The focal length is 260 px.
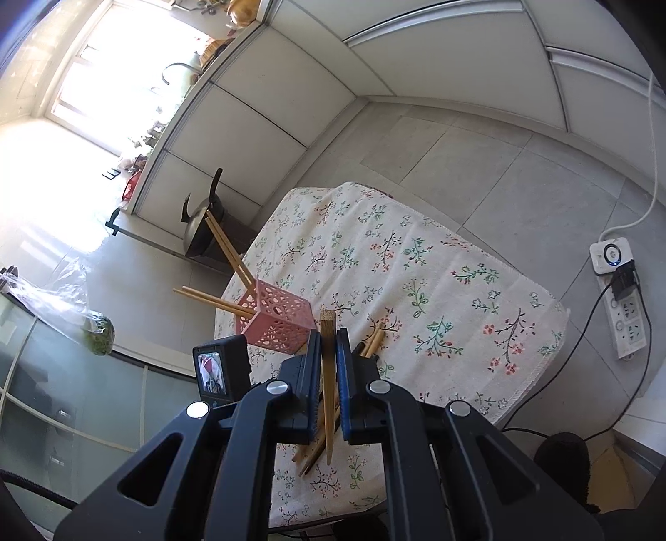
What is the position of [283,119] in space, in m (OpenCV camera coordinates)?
(-0.232, -0.788, 1.110)

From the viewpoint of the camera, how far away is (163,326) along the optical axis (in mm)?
792

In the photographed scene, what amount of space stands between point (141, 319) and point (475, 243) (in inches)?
41.37

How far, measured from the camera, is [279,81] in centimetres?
97.7

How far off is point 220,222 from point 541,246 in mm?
1176

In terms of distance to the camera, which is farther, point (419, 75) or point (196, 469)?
point (419, 75)

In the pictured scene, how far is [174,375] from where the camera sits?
58.8 centimetres

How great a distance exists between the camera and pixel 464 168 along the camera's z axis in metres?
0.60

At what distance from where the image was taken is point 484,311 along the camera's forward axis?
0.21 metres

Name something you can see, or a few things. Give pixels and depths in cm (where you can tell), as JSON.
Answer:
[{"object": "small table", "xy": [437, 271], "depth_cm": 27.2}, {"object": "basket", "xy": [277, 321], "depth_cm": 33.9}, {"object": "wok", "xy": [200, 225], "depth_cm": 98.7}, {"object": "power strip", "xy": [624, 316]}]

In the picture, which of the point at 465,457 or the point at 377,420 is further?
the point at 377,420

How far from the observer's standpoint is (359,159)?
102.0 cm

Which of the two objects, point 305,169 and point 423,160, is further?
point 305,169

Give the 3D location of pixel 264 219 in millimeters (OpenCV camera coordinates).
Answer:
(-373, -318, 1421)

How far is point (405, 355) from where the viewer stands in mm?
261

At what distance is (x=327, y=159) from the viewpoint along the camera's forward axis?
124.0 centimetres

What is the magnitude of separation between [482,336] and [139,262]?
121.8cm

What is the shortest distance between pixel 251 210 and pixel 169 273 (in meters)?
0.57
